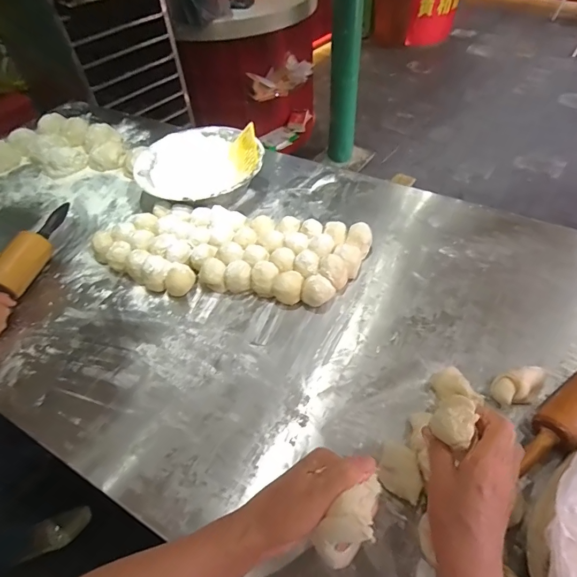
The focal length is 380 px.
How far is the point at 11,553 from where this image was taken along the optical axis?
110.1 cm

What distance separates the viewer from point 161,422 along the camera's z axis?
54.5 centimetres

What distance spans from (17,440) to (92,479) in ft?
2.498

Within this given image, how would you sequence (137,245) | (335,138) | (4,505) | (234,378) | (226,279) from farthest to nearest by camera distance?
(335,138)
(4,505)
(137,245)
(226,279)
(234,378)

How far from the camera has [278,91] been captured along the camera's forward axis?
2055 mm

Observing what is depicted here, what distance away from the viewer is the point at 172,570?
0.321 metres

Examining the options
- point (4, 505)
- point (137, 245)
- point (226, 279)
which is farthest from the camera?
point (4, 505)

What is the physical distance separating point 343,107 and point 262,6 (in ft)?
2.048

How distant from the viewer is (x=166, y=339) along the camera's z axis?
0.642 metres

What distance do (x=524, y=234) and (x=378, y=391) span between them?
463mm

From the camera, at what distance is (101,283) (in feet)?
2.423

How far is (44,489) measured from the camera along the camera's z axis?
112.7 cm

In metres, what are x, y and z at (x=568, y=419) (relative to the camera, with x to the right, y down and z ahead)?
(0.343, 0.160, 0.469)

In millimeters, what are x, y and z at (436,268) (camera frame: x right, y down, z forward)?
(275, -37, 712)

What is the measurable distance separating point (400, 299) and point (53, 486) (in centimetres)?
115.4

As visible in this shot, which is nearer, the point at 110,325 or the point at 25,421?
the point at 25,421

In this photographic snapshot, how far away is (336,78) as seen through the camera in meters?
2.006

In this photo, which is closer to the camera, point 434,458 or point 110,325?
point 434,458

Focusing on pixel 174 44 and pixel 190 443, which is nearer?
pixel 190 443

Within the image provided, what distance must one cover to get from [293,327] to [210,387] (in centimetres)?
16.4

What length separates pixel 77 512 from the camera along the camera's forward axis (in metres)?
1.169

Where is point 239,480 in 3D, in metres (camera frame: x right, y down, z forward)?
(-0.063, 0.249, 0.496)

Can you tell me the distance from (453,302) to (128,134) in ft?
3.296
